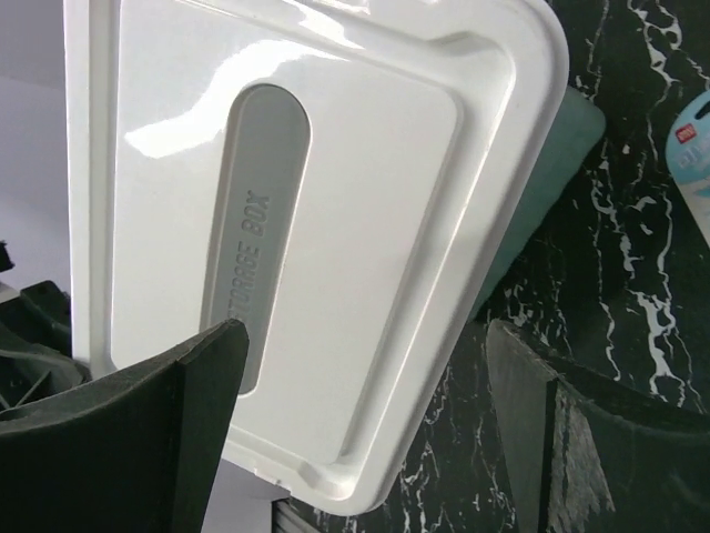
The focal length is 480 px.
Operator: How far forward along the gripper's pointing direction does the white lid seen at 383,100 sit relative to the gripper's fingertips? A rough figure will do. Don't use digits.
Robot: Nine centimetres.
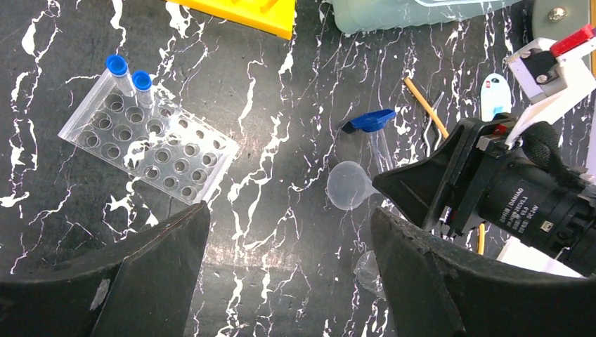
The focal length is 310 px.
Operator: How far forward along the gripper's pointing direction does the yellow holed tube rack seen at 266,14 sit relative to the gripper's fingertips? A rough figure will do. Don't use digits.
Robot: Twenty-six centimetres.
